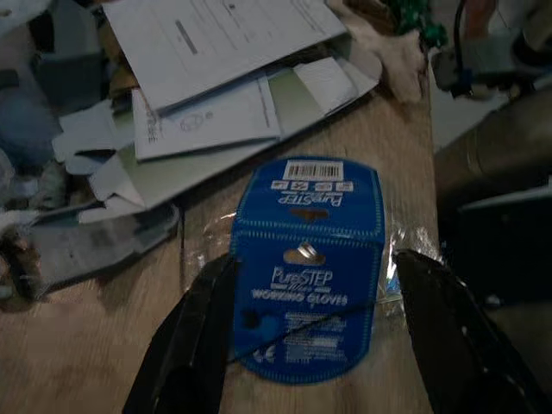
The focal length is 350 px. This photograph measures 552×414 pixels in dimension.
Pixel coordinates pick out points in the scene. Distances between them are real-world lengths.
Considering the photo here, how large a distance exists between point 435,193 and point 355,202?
0.198ft

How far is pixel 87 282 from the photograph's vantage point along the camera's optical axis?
211mm

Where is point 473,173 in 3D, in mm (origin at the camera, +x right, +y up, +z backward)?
(282, 47, -510)

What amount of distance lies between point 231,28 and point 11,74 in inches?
5.36

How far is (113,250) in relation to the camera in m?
0.20

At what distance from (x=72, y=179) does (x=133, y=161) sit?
0.168 ft

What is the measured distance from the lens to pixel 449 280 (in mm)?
84

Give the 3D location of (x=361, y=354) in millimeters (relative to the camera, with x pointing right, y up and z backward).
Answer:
(41, -75, -176)

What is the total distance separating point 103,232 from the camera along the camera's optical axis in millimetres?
205

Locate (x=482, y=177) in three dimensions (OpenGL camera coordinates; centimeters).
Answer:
(29.0, 4.1, -49.9)

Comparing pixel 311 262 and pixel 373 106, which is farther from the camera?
pixel 373 106

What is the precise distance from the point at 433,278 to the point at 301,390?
121 mm

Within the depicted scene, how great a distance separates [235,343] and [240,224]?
6.1 cm

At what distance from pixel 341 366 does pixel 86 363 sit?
0.14m

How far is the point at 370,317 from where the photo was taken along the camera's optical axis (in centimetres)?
17.3

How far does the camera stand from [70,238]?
0.20m

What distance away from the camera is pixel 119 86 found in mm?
225

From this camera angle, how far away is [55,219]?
0.21m

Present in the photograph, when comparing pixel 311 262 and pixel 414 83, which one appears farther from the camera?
pixel 414 83

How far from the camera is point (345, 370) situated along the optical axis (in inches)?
6.92

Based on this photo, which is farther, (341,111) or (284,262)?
(341,111)
